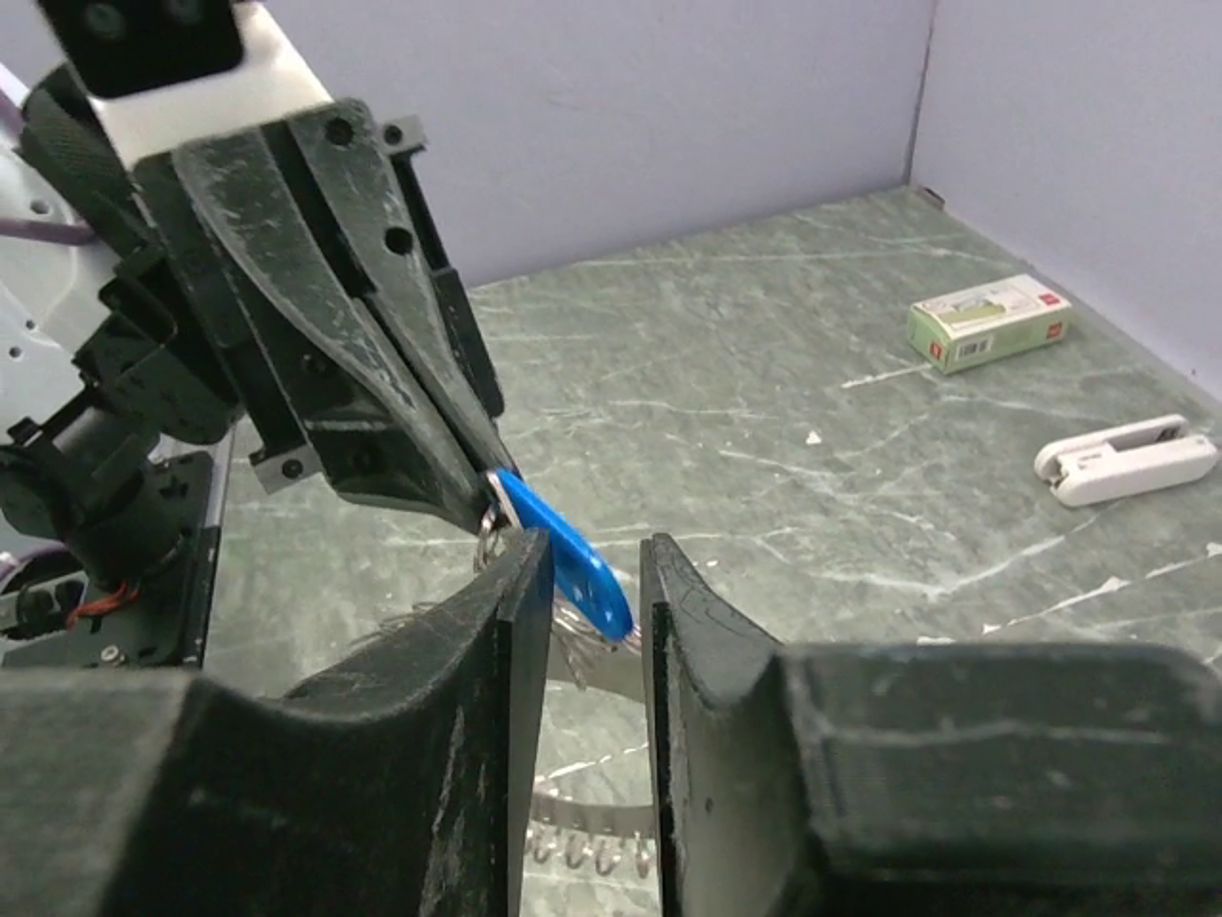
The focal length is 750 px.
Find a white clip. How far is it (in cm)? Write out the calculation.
Location: (1142, 457)
Endpoints: (1118, 426), (1134, 493)
Size in pixels = sqrt((1134 - 1118)^2 + (493 - 426)^2) = 69 px
True size ≈ 4.4 cm
Depth = focal length * true size / size in pixels = 750 * 4.4 / 69 = 47.8 cm
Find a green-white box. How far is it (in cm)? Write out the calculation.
Location: (965, 329)
Endpoints: (911, 343), (1066, 302)
Size in pixels = sqrt((1066 - 911)^2 + (343 - 302)^2) = 160 px
True size ≈ 12.0 cm
Depth = focal length * true size / size in pixels = 750 * 12.0 / 160 = 56.2 cm
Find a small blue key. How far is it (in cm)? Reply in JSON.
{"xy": [587, 581], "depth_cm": 14.8}
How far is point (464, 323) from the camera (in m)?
0.231
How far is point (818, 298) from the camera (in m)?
0.681
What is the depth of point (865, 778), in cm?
3.1
